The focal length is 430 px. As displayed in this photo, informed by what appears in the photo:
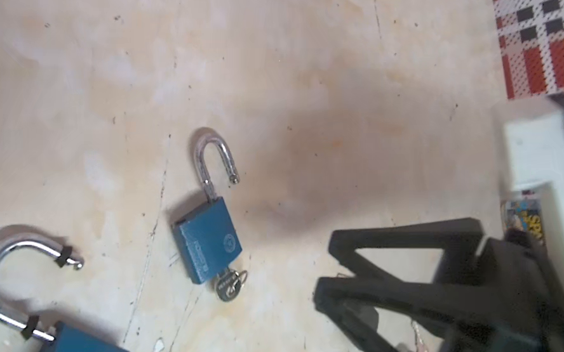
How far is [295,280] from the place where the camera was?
31.9 cm

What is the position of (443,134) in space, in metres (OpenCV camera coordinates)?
(0.179, -0.047, 0.524)

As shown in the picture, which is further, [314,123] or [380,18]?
[380,18]

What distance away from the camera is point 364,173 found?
0.40 metres

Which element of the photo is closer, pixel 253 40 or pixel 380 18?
pixel 253 40

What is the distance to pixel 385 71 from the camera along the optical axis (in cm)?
44.3

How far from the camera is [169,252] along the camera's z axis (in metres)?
0.24

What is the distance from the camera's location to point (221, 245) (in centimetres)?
25.4

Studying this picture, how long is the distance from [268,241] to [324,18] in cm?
19.2

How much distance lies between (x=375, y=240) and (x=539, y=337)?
0.259 ft

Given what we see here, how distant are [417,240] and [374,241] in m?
0.02

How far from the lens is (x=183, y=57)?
0.26m

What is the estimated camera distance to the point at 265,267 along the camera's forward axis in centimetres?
29.8

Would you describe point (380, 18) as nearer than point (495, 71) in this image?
Yes

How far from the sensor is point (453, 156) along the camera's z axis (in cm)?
53.4

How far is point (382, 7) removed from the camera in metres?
0.45

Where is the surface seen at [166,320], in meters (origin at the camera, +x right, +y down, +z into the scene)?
(-0.066, 0.075, 0.238)

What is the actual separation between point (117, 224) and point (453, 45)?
19.51 inches

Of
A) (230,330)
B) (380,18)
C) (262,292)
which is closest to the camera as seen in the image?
(230,330)

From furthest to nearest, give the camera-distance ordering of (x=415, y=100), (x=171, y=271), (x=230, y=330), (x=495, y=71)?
1. (x=495, y=71)
2. (x=415, y=100)
3. (x=230, y=330)
4. (x=171, y=271)

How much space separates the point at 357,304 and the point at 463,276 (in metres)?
0.06

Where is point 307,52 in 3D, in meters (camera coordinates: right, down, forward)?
(0.019, -0.095, 0.354)

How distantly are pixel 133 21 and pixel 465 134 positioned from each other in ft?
1.49
